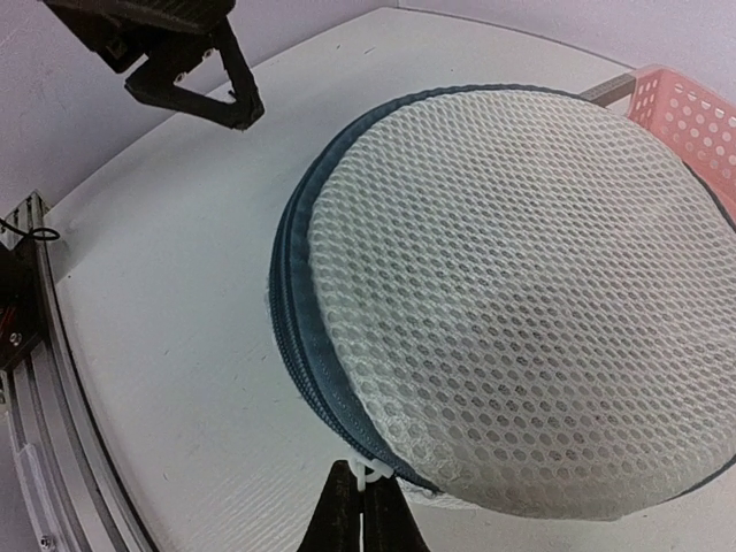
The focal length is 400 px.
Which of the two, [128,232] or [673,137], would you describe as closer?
[673,137]

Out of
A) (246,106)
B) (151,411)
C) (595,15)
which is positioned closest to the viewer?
(246,106)

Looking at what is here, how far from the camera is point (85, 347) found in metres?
0.283

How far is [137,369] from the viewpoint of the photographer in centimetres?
26.1

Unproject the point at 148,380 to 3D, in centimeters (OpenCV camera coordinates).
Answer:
(-15.5, 7.5, 25.5)

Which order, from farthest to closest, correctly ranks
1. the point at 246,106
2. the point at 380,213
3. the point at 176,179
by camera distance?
the point at 176,179, the point at 246,106, the point at 380,213

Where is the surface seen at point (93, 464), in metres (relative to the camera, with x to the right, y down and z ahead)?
(-0.184, 0.129, 0.209)

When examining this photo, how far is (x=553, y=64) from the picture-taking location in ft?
1.387

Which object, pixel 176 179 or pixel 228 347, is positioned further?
pixel 176 179

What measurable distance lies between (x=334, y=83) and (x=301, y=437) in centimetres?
42.5

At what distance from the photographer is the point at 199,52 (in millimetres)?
174

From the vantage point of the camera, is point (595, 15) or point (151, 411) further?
point (595, 15)

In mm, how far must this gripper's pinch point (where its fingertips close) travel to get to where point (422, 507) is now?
114

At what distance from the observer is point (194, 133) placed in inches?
18.11

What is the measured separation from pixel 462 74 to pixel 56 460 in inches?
22.24

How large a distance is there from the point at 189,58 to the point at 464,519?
279mm

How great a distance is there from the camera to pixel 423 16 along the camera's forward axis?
59.3 centimetres

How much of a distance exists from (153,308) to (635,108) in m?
0.442

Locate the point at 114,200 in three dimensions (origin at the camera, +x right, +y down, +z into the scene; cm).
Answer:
(-29.9, -9.3, 41.1)

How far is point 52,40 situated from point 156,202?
0.300m

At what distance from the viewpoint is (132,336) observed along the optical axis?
0.281 metres

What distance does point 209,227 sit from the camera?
339mm

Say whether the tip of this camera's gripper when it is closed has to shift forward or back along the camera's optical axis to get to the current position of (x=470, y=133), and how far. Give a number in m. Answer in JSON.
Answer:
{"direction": "forward", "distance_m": 0.038}

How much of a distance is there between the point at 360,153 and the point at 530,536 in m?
0.195

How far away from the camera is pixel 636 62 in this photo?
1.416 ft

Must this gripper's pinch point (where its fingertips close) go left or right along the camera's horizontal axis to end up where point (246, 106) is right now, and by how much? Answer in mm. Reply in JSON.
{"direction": "left", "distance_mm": 55}

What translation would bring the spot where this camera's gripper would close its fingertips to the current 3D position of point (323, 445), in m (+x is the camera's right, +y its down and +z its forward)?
(-0.021, 0.044, 0.115)
